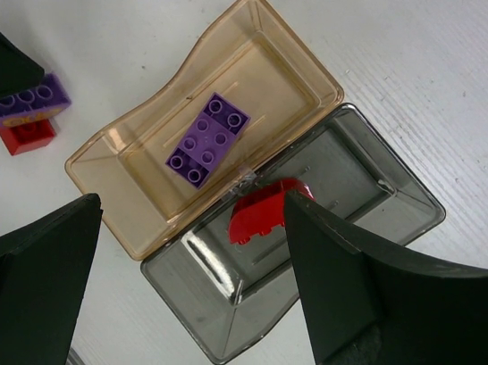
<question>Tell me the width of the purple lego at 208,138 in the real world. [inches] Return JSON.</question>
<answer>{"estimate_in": 1.2}</answer>
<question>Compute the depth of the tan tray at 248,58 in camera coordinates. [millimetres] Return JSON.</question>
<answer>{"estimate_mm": 257}</answer>
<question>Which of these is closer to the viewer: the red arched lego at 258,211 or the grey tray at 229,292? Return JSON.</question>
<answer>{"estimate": "red arched lego"}</answer>
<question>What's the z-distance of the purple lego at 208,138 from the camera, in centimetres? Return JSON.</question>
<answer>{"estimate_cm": 24.6}</answer>
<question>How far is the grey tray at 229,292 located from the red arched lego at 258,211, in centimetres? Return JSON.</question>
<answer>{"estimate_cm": 8.4}</answer>
